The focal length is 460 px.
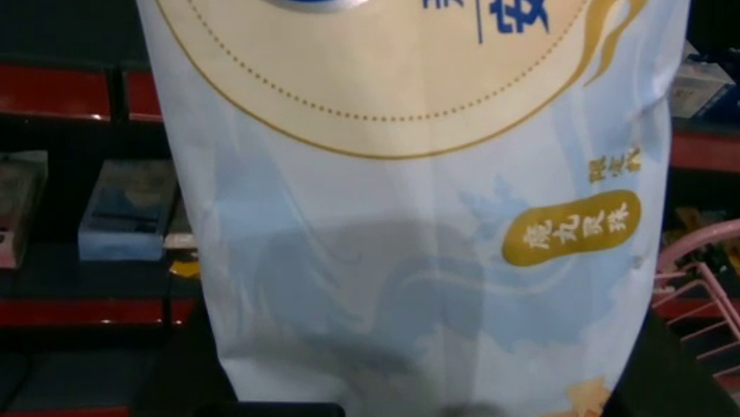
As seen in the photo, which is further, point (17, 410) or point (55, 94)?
point (17, 410)

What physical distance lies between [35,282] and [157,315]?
0.177 meters

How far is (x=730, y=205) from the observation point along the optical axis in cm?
110.3

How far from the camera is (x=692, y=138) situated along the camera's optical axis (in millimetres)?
525

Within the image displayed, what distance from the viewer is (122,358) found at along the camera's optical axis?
0.999 meters

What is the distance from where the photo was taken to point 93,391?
95.9cm

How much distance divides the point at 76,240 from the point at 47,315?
0.117 metres

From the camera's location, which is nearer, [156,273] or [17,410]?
[156,273]

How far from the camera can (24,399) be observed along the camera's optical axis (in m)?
0.928

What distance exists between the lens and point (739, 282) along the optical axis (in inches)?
38.69

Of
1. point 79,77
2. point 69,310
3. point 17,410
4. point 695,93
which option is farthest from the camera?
point 17,410

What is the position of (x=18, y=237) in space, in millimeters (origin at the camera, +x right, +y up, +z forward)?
(-517, -43, 670)

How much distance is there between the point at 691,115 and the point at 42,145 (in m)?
0.939

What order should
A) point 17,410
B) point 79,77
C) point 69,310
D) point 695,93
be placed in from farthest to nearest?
point 17,410 > point 69,310 > point 695,93 > point 79,77

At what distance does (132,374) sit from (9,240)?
1.491 ft

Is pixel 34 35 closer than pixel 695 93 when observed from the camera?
Yes

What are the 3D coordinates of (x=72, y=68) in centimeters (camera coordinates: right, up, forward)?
(-24.0, 11.3, 36.6)

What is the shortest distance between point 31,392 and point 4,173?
19.72 inches

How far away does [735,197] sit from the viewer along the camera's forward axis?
1086 millimetres

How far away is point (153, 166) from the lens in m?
0.791

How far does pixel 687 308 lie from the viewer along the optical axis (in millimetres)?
930

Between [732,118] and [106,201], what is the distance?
2.871 feet

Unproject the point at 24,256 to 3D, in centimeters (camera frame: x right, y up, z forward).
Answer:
(-51.7, -7.2, 68.1)
